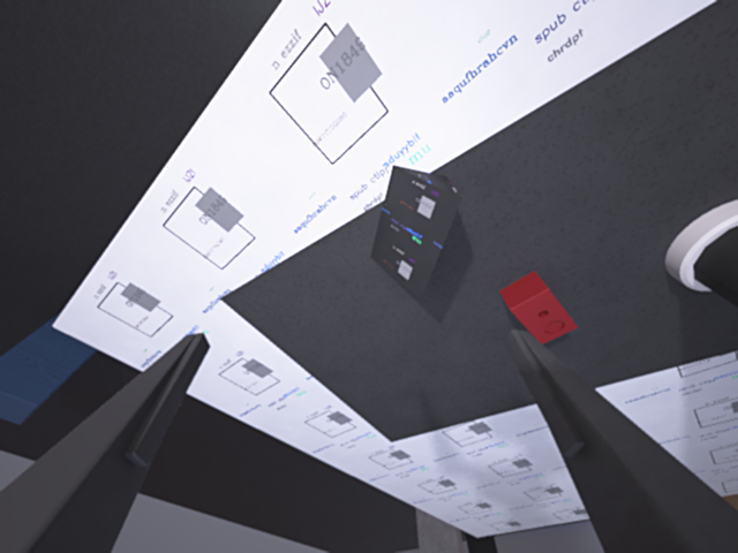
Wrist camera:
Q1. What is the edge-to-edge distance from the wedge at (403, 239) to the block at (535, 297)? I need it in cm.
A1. 10.1

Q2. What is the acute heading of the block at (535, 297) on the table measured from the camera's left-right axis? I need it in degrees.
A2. 46

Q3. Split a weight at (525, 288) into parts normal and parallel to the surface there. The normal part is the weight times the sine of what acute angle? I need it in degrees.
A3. 0

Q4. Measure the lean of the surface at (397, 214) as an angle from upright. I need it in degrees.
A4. 41

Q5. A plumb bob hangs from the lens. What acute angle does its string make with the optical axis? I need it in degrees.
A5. 35

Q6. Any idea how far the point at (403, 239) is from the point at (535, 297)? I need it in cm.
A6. 14.6

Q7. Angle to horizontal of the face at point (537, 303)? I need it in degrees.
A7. 1

